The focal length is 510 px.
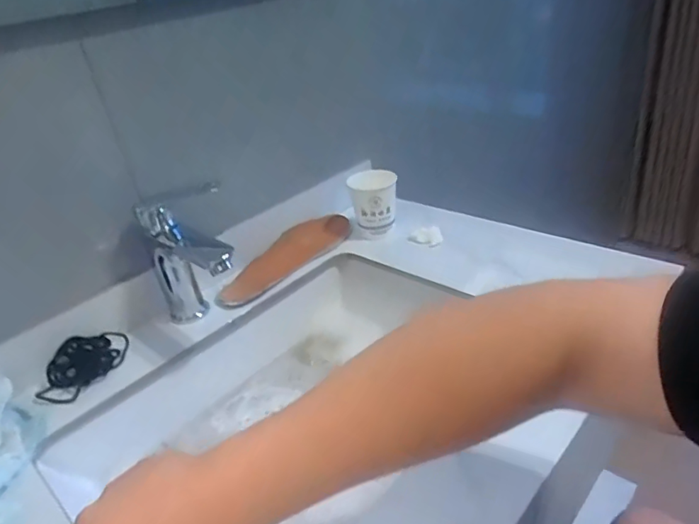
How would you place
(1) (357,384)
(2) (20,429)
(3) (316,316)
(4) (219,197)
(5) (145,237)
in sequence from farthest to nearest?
1. (4) (219,197)
2. (3) (316,316)
3. (5) (145,237)
4. (2) (20,429)
5. (1) (357,384)

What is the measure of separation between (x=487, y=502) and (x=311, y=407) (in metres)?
0.182

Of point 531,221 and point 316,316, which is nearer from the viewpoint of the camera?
point 316,316

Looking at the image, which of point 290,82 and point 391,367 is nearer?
point 391,367

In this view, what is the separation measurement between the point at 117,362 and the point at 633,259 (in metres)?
0.636

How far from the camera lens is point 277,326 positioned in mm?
736

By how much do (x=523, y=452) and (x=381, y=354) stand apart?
7.66 inches

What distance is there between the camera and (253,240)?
80.9cm

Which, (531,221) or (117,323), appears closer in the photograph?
(117,323)

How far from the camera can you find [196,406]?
0.695 m

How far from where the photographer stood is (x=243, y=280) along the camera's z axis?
2.340 feet

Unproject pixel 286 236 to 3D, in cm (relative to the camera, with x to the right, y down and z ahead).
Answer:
(-9.3, -3.7, 75.8)

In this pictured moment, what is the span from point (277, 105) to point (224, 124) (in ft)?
0.362

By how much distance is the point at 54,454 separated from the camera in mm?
520

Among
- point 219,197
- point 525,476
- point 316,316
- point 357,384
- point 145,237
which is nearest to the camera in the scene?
point 357,384

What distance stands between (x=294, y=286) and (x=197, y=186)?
375 mm

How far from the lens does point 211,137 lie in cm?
92.4

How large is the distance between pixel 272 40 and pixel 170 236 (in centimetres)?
37.3

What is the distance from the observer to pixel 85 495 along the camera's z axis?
53.4 cm

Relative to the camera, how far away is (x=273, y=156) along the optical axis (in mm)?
928

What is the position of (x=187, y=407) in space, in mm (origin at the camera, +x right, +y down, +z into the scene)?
(-216, 194, 686)

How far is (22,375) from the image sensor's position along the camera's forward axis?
0.568 m

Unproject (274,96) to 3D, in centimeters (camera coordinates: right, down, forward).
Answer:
(-12.4, -27.2, 84.7)
